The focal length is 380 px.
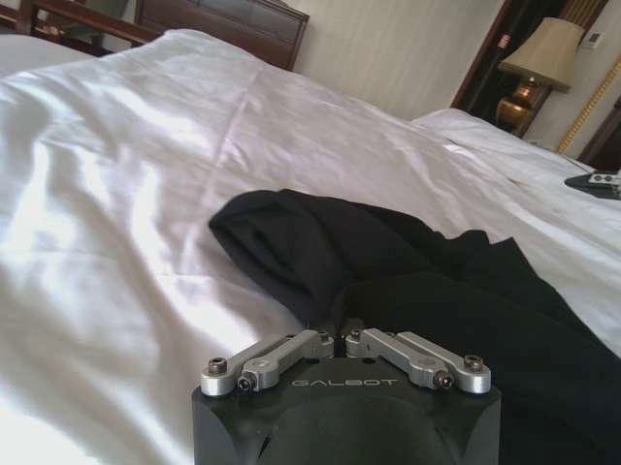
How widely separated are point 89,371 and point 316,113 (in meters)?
0.842

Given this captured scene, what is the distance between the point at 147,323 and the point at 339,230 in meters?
0.146

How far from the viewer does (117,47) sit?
297.6 cm

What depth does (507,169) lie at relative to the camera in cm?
116.6

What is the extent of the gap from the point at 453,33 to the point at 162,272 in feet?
12.415

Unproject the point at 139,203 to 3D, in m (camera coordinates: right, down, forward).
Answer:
(-0.145, -0.028, 0.320)

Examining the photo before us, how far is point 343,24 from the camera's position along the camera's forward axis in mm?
3194

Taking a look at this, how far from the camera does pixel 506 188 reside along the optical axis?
1017 mm

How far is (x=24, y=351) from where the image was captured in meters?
0.189

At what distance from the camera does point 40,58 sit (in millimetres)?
1118

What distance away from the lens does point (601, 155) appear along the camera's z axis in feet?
6.407

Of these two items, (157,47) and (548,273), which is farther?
(157,47)

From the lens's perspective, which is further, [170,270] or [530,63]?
[530,63]

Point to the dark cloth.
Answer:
(427, 292)

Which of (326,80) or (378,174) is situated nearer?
(378,174)

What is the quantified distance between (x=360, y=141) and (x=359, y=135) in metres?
0.071

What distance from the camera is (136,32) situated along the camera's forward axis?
1414 mm

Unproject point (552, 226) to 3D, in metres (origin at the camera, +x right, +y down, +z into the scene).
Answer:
(0.495, -0.023, 0.779)
